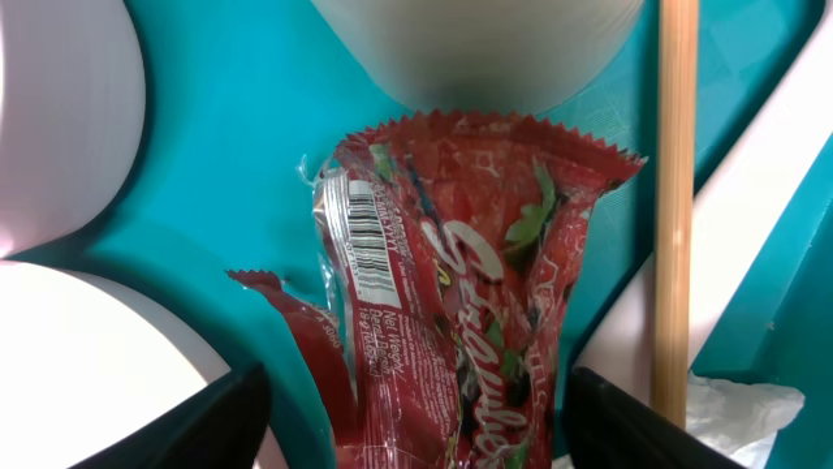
Measured from the fingertips, the thin wooden stick at (674,196) is 7.0 cm away.
